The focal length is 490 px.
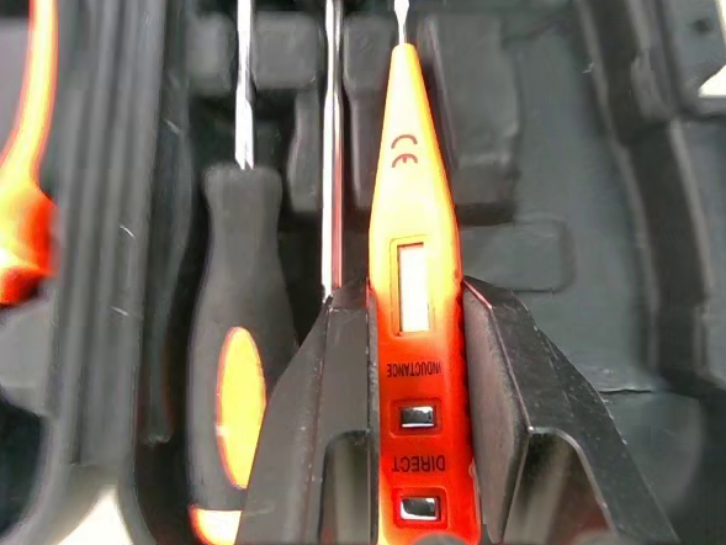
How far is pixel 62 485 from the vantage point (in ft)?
0.327

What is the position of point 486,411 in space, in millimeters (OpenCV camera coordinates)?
(19, 21, 73)

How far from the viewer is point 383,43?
0.396 ft

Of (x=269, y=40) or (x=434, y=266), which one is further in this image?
(x=269, y=40)

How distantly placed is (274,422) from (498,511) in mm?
32

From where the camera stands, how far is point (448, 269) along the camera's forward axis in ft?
0.295

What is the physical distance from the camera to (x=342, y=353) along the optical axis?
0.073 m

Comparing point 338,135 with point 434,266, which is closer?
point 434,266

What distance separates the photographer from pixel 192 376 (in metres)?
0.105

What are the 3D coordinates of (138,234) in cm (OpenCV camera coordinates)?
(-4.9, -0.8, 10.8)

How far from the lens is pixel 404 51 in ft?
0.359

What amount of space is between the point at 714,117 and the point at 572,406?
89 mm

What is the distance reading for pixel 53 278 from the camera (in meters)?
0.109

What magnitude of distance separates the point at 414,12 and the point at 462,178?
6.0 centimetres

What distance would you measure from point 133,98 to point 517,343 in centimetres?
10.3

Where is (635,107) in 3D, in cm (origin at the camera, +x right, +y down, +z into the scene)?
(7.0, -4.2, 12.3)

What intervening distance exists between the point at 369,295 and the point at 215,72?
74mm

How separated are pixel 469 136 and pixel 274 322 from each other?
62 millimetres

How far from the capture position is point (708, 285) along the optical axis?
4.20 inches

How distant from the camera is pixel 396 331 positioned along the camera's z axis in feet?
0.289
